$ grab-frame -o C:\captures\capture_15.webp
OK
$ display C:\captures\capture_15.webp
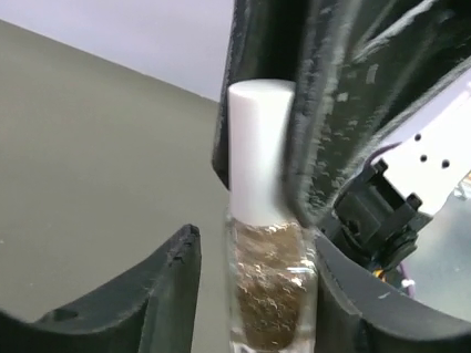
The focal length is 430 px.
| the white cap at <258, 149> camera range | 91 millimetres. |
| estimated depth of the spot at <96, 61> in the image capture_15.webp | 649 millimetres. |
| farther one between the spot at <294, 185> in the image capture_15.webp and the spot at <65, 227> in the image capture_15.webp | The spot at <65, 227> in the image capture_15.webp. |
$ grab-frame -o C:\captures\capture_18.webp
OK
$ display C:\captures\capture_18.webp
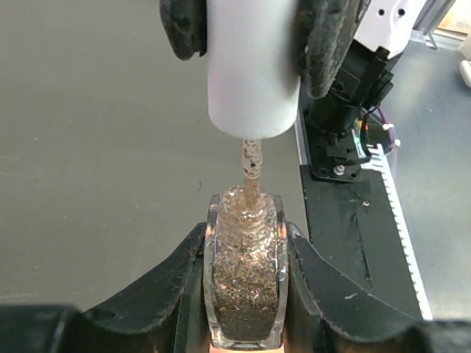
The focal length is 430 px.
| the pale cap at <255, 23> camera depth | 60 millimetres. |
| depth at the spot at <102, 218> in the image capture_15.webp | 455 millimetres. |
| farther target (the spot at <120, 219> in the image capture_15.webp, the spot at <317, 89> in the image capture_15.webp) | The spot at <120, 219> in the image capture_15.webp. |
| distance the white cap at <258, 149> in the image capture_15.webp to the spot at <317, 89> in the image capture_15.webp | 17 millimetres. |
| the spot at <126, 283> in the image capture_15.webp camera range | 94 millimetres. |
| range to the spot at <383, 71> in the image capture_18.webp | 459 millimetres. |
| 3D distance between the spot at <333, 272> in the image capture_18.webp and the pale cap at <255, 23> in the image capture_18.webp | 63 millimetres. |
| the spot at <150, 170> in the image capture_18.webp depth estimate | 477 millimetres. |
